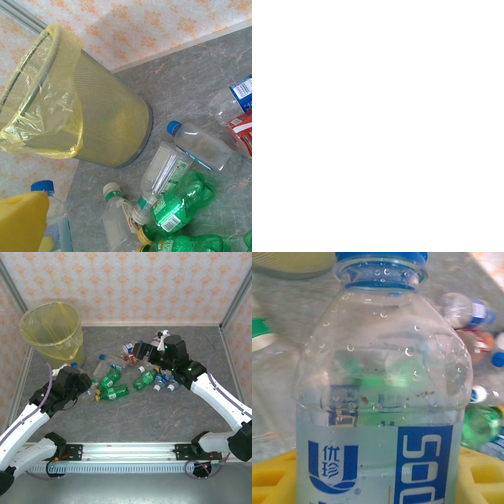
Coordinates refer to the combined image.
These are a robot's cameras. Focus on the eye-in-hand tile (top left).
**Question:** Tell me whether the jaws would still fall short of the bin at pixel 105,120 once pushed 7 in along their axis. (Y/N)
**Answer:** Y

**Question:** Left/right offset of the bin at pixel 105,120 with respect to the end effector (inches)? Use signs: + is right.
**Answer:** -3.8

